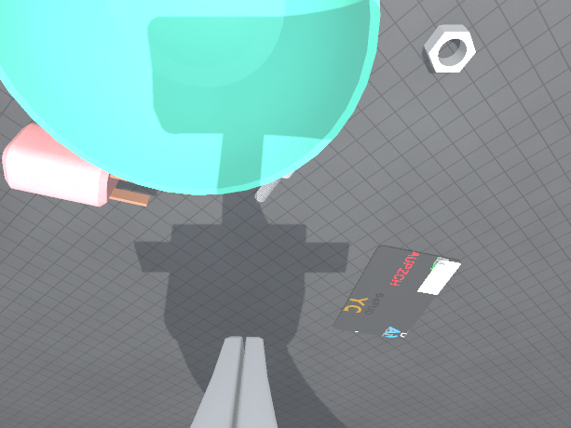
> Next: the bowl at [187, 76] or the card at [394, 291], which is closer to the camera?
the bowl
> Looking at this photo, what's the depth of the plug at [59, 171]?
about 18.5 centimeters
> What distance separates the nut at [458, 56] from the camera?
about 17.6 centimeters
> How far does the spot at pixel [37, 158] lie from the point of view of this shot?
about 18.3 centimeters
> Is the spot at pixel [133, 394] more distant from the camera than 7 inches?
yes
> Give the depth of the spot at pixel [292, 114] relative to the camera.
about 17.3 centimeters
